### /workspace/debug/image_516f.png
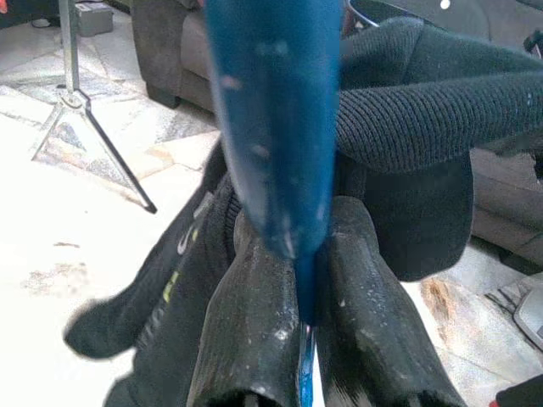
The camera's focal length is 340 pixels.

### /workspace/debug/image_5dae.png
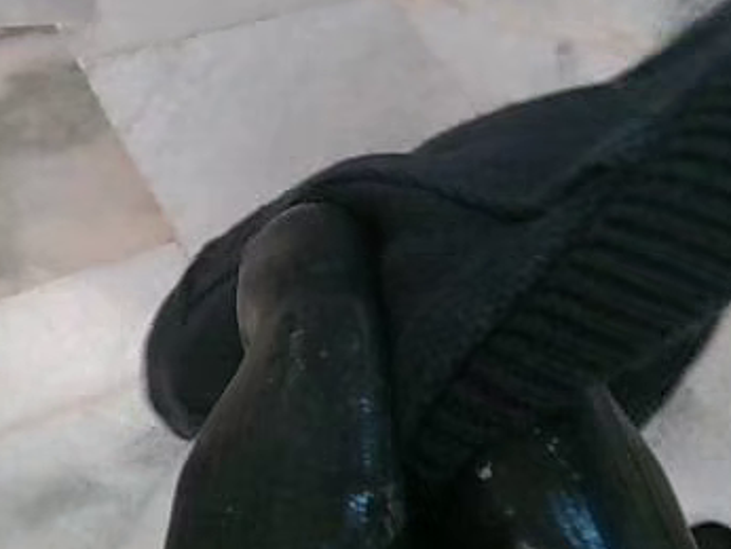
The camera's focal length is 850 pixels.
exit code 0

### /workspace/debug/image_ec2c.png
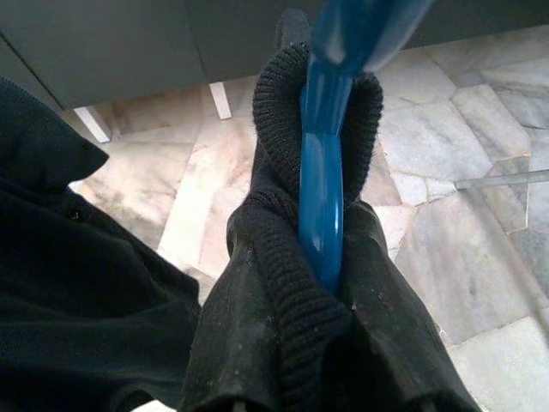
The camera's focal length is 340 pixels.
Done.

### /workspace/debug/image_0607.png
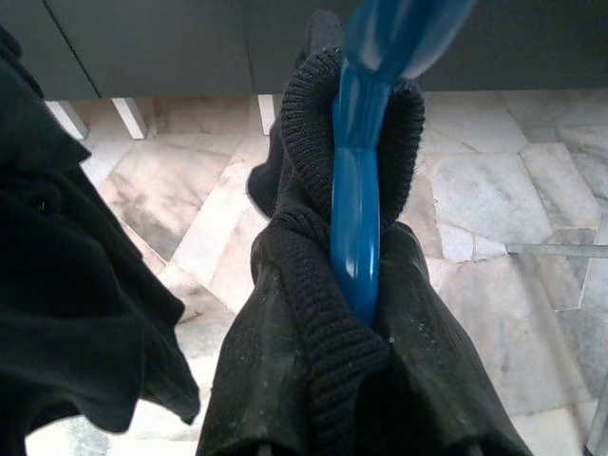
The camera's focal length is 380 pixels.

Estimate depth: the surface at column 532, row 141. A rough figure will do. 1054 millimetres
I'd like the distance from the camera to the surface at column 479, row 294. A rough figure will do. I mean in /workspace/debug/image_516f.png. 1164 millimetres
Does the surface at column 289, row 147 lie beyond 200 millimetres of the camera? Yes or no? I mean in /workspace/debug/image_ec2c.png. no
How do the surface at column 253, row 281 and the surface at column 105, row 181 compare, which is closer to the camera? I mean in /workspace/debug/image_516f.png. the surface at column 253, row 281
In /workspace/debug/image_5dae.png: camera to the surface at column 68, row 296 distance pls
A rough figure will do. 763 millimetres
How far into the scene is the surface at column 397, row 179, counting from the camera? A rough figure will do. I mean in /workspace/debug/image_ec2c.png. 901 millimetres
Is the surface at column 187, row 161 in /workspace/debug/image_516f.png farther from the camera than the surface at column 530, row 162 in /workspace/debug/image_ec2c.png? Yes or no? yes
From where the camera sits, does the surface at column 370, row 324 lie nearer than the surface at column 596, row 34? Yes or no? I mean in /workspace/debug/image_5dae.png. yes
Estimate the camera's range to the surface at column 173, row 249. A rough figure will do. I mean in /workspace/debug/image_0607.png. 908 millimetres
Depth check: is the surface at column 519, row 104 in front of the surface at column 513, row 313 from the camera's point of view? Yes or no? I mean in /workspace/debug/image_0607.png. no
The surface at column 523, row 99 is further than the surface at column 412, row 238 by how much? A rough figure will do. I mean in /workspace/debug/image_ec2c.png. 197 millimetres
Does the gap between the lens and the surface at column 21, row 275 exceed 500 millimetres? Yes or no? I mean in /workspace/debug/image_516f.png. yes
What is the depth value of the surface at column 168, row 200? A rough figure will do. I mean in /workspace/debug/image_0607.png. 990 millimetres
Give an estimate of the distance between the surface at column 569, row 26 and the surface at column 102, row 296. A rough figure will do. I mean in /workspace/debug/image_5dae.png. 540 millimetres
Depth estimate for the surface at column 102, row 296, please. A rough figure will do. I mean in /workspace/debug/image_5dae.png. 764 millimetres
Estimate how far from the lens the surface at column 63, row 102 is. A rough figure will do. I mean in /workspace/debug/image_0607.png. 1073 millimetres
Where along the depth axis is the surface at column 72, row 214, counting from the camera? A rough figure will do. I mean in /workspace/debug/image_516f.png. 929 millimetres
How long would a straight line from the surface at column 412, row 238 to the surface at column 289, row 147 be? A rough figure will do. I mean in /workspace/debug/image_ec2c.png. 809 millimetres
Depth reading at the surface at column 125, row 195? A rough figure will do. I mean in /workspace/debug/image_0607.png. 1007 millimetres
